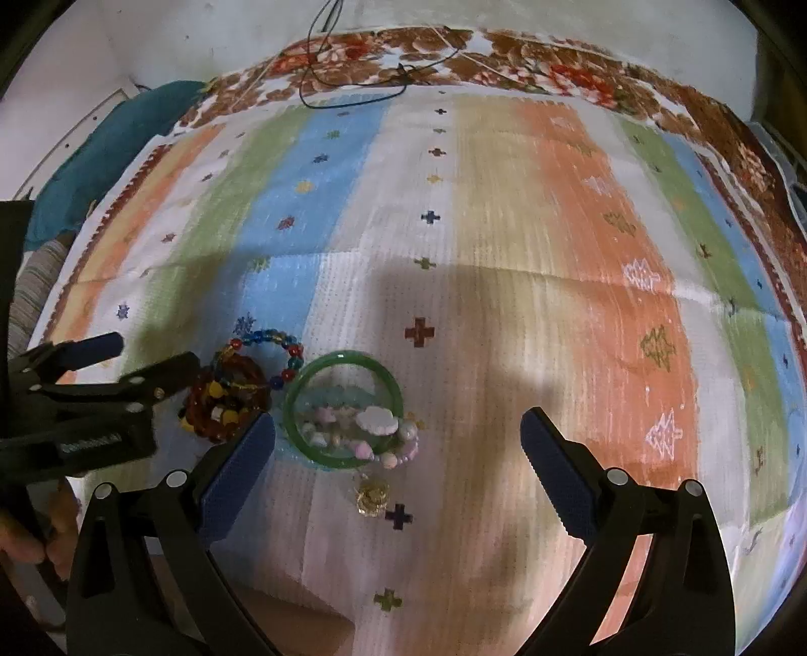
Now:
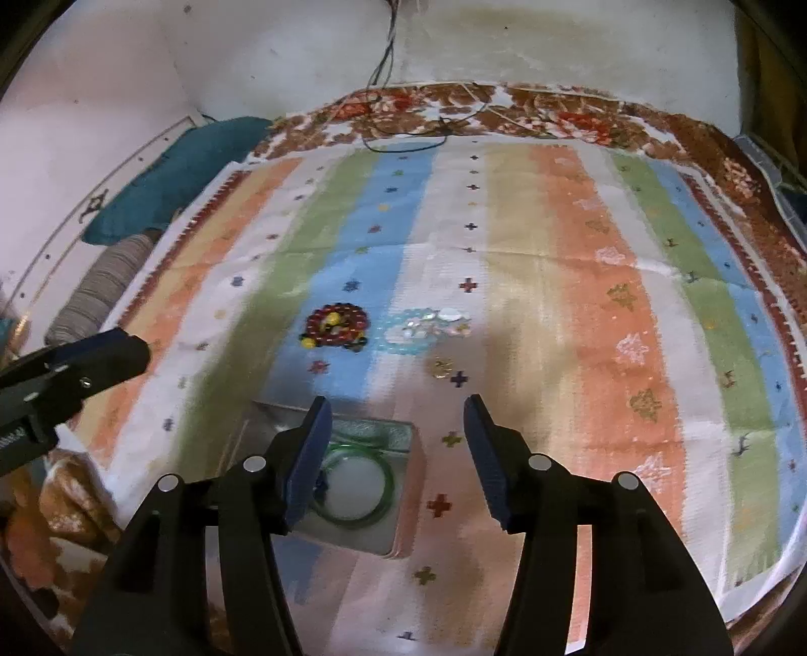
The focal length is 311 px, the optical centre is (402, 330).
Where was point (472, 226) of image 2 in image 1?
[432, 216]
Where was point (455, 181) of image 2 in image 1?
[410, 144]
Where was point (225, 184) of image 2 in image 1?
[144, 164]
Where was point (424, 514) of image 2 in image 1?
out of view
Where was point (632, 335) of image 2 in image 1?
[666, 415]
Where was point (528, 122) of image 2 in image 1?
[513, 73]
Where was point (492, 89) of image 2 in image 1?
[468, 33]
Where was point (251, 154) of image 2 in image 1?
[178, 124]
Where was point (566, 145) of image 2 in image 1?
[563, 102]
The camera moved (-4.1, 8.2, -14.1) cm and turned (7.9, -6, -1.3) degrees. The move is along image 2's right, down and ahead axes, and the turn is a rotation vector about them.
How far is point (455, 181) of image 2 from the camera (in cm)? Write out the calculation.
Match in image 1: (410, 144)
Lens distortion: too large to triangulate
Estimated depth ≈ 48.7 cm
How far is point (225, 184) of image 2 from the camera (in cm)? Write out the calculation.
Match in image 1: (144, 164)
Lens distortion: too large to triangulate
Estimated depth ≈ 71.4 cm
